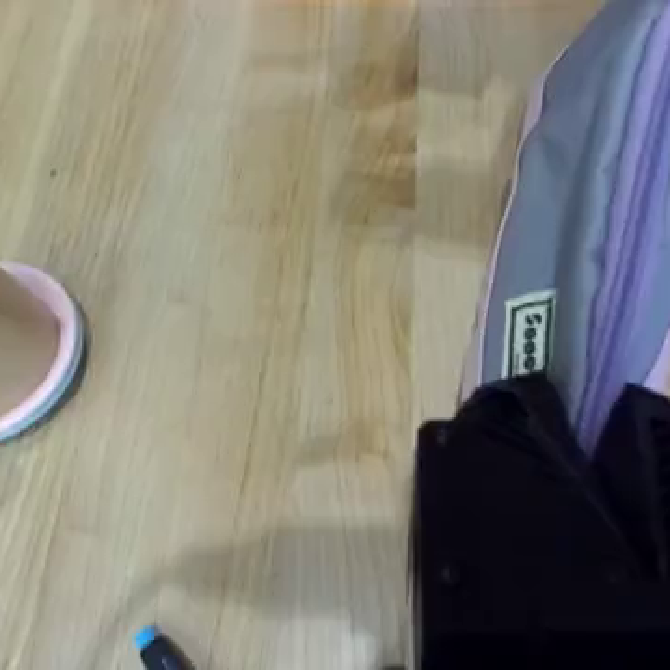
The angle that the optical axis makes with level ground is 64 degrees.
